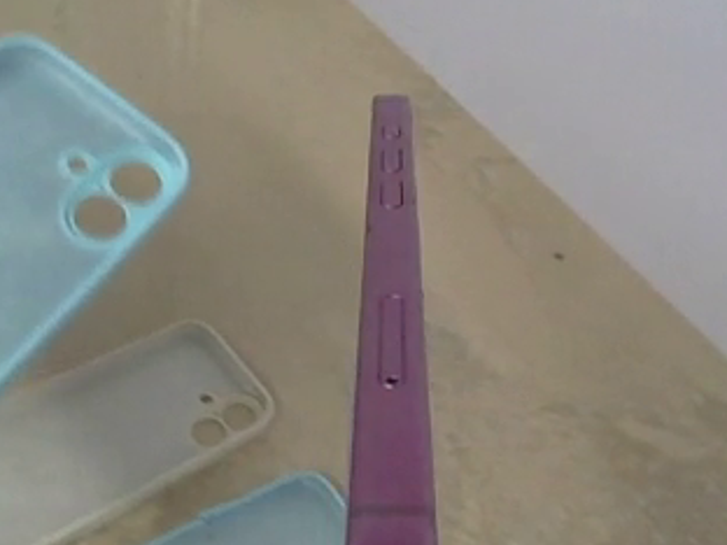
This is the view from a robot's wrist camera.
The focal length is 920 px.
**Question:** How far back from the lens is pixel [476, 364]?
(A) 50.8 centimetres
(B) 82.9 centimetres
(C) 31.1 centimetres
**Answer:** (A)

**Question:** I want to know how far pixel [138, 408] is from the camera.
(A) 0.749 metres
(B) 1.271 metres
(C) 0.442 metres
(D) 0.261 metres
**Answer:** (C)

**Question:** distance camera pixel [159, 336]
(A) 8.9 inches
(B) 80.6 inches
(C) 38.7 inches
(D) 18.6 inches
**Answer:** (D)

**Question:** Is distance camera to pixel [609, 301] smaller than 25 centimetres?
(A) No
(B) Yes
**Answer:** (A)

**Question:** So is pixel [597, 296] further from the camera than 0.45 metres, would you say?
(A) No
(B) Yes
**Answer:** (B)

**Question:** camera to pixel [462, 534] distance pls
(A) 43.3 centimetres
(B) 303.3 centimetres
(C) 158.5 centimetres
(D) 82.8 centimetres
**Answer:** (A)

